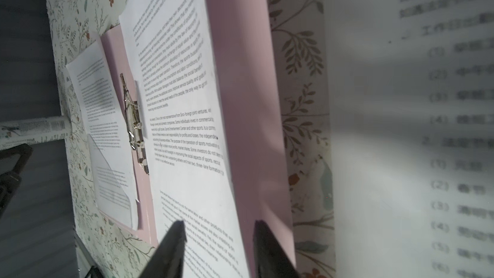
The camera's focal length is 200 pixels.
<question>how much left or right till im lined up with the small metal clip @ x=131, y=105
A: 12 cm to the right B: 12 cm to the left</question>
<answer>B</answer>
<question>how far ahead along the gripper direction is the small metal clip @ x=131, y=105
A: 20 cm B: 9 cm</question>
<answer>A</answer>
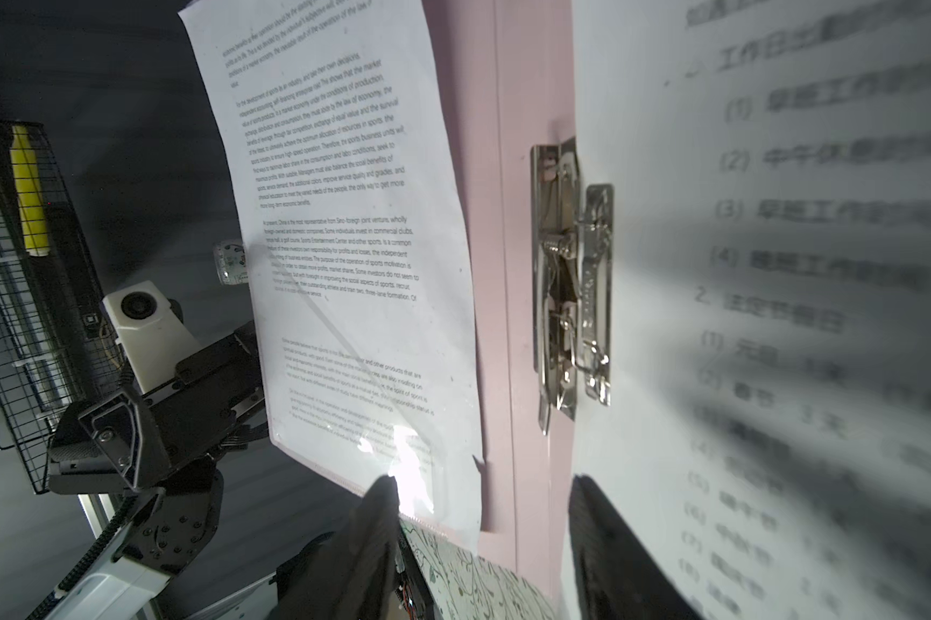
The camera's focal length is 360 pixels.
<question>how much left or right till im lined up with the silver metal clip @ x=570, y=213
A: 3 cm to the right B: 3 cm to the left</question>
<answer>A</answer>
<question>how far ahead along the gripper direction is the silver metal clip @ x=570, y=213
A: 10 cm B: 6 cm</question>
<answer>B</answer>
